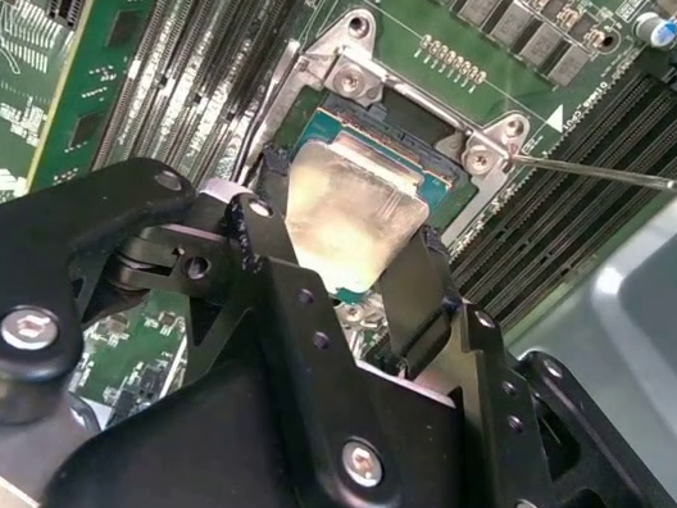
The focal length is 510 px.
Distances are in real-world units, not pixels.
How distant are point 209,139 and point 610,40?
0.116 metres

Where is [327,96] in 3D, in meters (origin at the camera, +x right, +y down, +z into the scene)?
(-0.003, -0.045, 0.144)

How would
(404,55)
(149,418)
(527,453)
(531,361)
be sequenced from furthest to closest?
(404,55)
(531,361)
(527,453)
(149,418)

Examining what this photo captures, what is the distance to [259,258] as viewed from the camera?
93 mm

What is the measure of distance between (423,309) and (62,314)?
3.53 inches

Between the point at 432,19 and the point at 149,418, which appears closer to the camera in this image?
the point at 149,418

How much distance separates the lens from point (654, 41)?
135 mm

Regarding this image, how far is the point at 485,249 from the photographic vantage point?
177 millimetres

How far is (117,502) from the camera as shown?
5.0 centimetres

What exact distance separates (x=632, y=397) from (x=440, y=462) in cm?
10.8

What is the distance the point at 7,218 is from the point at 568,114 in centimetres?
14.6

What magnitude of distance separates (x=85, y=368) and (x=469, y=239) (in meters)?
0.163

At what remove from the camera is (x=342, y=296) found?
6.51 inches

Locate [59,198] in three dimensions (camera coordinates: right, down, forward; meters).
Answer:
(-0.046, -0.009, 0.081)

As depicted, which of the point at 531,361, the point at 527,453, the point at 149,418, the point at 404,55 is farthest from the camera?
the point at 404,55

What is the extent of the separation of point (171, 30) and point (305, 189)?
0.056 meters

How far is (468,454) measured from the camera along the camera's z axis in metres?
0.082

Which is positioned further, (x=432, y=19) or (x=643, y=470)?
(x=432, y=19)

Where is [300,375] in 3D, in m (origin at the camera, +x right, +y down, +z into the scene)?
(-0.005, 0.017, 0.070)

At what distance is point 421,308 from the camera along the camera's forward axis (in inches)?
5.25

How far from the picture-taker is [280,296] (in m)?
0.083

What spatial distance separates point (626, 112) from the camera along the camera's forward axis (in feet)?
0.498

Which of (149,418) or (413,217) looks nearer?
(149,418)
